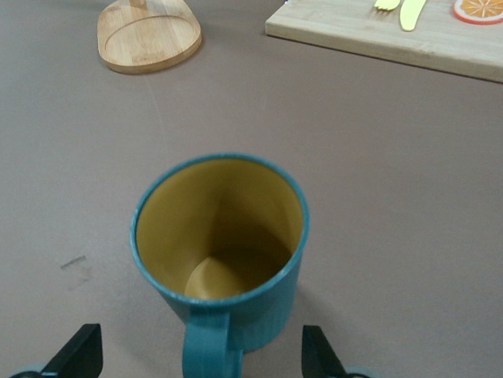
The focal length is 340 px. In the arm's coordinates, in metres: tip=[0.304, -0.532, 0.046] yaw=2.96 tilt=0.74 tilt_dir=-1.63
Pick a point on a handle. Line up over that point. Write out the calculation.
Handle: pixel (212, 366)
Spot straight below the gripper: (201, 345)
Gap right in the image ≈ 0.008 m
Gap up in the image ≈ -0.014 m
Image right, in the arm's axes = (cos(yaw), sin(yaw)) = (cos(2.96), sin(2.96)) = (-0.984, 0.181)
Image up, in the arm's axes = (-sin(yaw), cos(yaw)) = (-0.181, -0.984)
Move = gap right × image right + gap up × image up = 0.008 × (-0.984, 0.181) + (-0.014) × (-0.181, -0.984) = (-0.005, 0.015) m
Goal = tip + move = (0.304, -0.532) + (-0.005, 0.015) = (0.299, -0.517) m
Distance to move = √((-0.005)² + 0.015²) = 0.016 m
Lined up before moving (within 0.02 m)? 0.016 < 0.02, so yes
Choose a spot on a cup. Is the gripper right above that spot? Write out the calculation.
Cup: pixel (219, 227)
Spot straight below the gripper: (201, 345)
Gap right in the image ≈ 0.006 m
Gap up in the image ≈ 0.082 m
Image right, in the arm's axes = (cos(yaw), sin(yaw)) = (cos(2.96), sin(2.96)) = (-0.984, 0.181)
Image up, in the arm's axes = (-sin(yaw), cos(yaw)) = (-0.181, -0.984)
Move = gap right × image right + gap up × image up = 0.006 × (-0.984, 0.181) + 0.082 × (-0.181, -0.984) = (-0.021, -0.080) m
Goal = tip + move = (0.304, -0.532) + (-0.021, -0.080) = (0.283, -0.612) m
Distance to move = √((-0.021)² + (-0.080)²) = 0.083 m
Lined up (within 0.02 m)? 0.083 ≥ 0.02, so no
